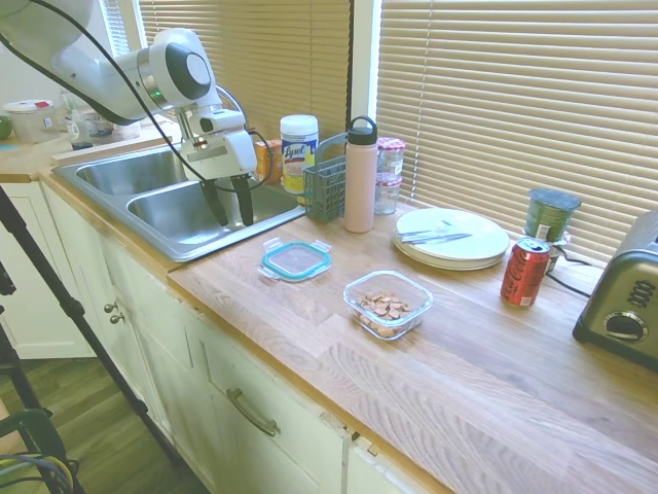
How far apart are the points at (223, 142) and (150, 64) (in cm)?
15.9
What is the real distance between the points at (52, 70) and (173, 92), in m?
0.15
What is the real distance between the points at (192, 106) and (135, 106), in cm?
9.8
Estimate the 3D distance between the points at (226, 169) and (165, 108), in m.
0.14
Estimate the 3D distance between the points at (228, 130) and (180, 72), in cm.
11.9
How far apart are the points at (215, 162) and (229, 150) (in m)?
0.06
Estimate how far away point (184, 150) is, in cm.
80.2
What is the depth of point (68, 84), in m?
0.56
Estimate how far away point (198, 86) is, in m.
0.63
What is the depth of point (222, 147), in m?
0.71
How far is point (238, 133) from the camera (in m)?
0.69
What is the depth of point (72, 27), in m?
0.43
